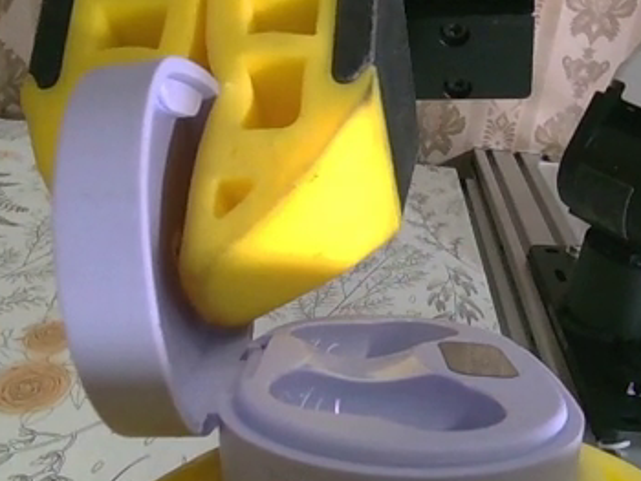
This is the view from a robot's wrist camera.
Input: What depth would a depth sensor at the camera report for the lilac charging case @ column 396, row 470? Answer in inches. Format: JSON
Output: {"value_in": 2.4}
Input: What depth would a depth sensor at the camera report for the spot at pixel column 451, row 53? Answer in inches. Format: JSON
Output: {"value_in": 6.0}
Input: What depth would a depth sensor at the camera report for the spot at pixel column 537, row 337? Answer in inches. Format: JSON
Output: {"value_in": 17.4}
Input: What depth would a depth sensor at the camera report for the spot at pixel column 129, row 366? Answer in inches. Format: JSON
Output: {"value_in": 2.9}
